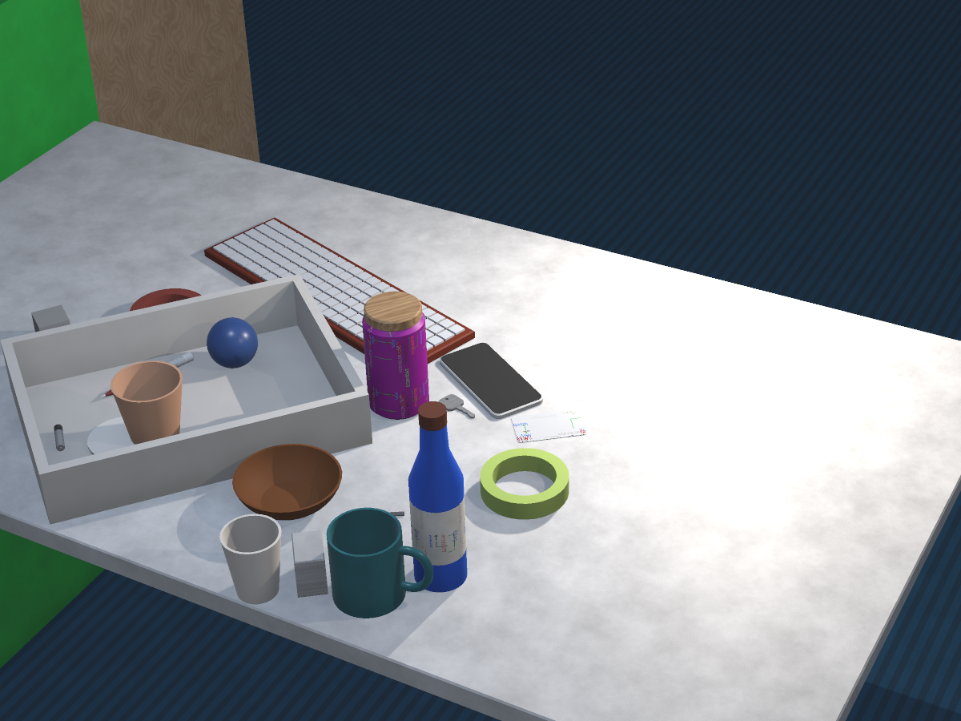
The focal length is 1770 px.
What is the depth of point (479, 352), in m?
2.34
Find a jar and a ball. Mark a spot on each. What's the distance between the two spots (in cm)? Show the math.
Jar: at (396, 355), depth ~ 216.8 cm
Ball: at (232, 343), depth ~ 228.6 cm
Difference across the image ~ 21.8 cm
Depth difference = 228.6 - 216.8 = 11.8 cm
Total distance = sqrt(difference across the image**2 + depth difference**2) = sqrt(21.8**2 + 11.8**2) = 24.8 cm
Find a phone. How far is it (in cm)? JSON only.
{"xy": [491, 380], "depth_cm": 228.2}
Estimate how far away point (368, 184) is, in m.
4.47
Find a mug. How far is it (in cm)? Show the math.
Pixel: (372, 573)
Edge pixels: (337, 516), (398, 605)
Apparent span = sqrt((398 - 337)**2 + (605 - 516)**2) = 108 px
Physical span ~ 11.9 cm
Distance from the camera = focal length * physical span / apparent span = 1770 * 11.9 / 108 = 195.0 cm
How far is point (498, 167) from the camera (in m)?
4.53
